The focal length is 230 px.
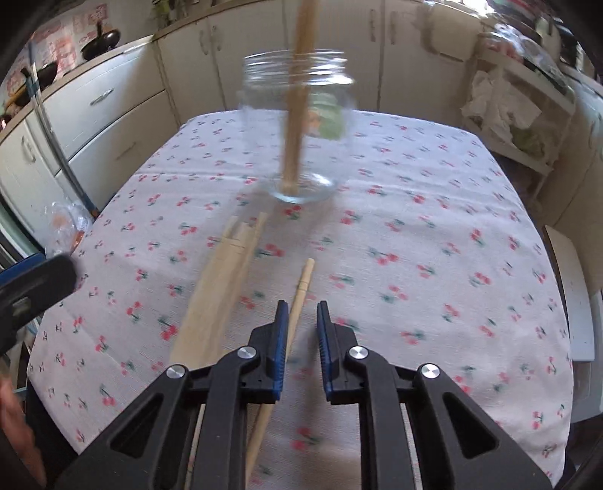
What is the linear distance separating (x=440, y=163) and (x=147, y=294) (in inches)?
12.49

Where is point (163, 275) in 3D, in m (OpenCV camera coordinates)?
(-0.107, 0.018, 0.154)

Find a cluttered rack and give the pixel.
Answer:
(519, 109)

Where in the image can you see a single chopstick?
(297, 302)

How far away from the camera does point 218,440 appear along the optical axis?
0.041 metres

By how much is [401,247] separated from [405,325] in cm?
6.0

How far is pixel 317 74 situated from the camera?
0.108 meters

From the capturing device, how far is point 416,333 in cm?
12.0

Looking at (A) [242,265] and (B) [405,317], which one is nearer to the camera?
(B) [405,317]

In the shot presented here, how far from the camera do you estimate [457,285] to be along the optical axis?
0.135 m

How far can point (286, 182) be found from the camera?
0.179 metres

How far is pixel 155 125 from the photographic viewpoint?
95.3 cm

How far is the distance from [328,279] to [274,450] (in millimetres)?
109

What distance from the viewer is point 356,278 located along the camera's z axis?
0.480ft

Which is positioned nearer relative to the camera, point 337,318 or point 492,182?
point 337,318

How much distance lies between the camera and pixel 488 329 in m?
0.112

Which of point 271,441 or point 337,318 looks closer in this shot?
point 271,441

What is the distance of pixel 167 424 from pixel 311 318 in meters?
0.100

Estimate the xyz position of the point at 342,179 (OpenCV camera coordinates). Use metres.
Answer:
(0.037, -0.069, 0.208)
